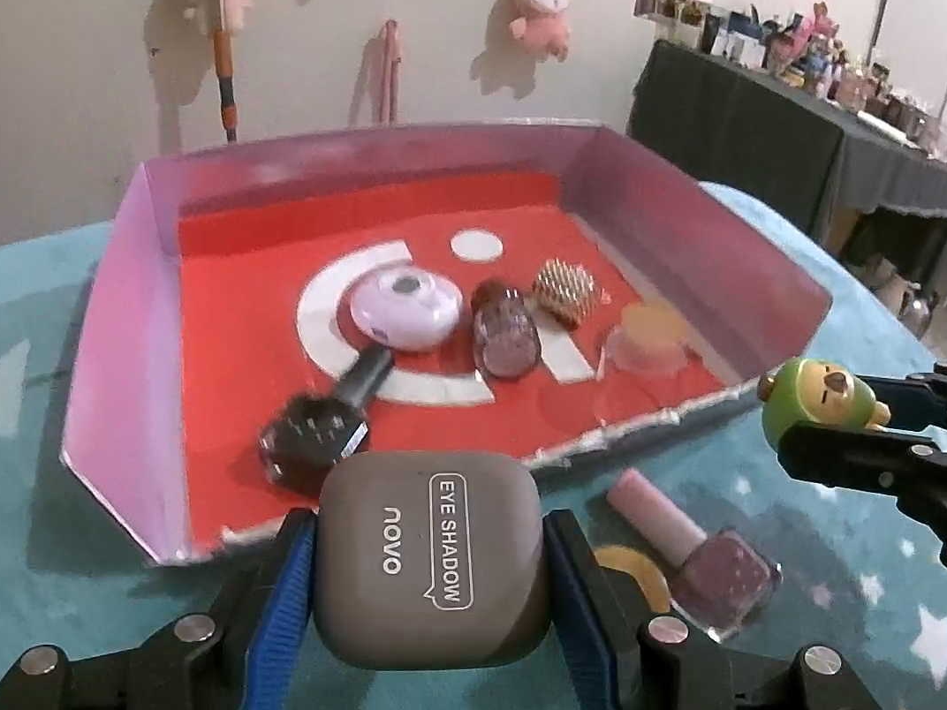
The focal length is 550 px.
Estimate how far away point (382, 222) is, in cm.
33.4
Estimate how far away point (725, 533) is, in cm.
17.5
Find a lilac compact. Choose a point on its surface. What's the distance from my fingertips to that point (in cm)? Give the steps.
Where the fingertips would meet: at (426, 526), depth: about 13.1 cm
Lilac compact: at (405, 308), depth: about 24.9 cm
Forward = object depth - fingertip depth = 24.9 - 13.1 = 11.8 cm
Right of the fingertips: about -1.0 cm
Down from the fingertips: about -7.0 cm
Straight-line distance = sqrt(forward^2 + right^2 + down^2) = sqrt(11.8^2 + (-1.0)^2 + (-7.0)^2) = 13.8 cm
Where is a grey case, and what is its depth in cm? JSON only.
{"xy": [429, 576], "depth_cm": 10.1}
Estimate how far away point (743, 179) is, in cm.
108.8
